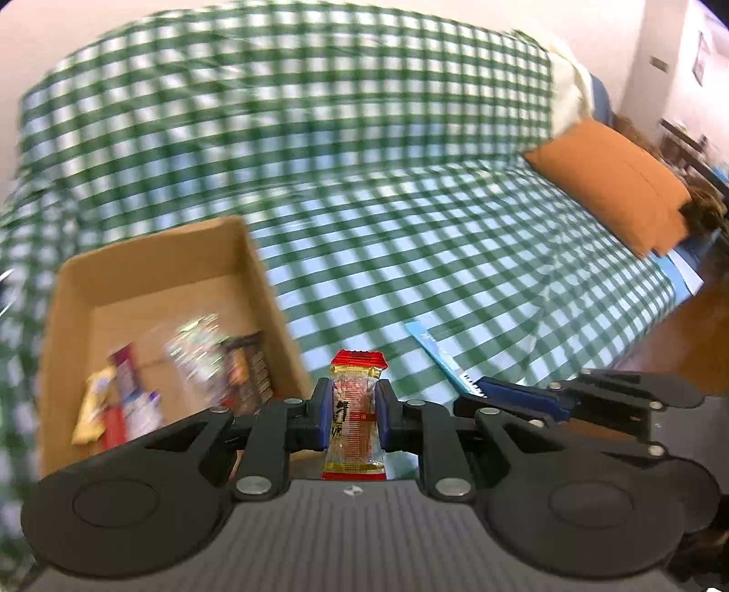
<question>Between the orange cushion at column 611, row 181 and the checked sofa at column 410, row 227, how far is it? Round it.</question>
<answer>73 centimeters.</answer>
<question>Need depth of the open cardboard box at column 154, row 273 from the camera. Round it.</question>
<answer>44 centimeters.</answer>
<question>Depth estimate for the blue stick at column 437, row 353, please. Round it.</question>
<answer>47 centimeters.</answer>
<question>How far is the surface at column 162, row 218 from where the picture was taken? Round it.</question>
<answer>61 centimeters.</answer>
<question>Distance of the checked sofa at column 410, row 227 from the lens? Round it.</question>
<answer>67 centimeters.</answer>
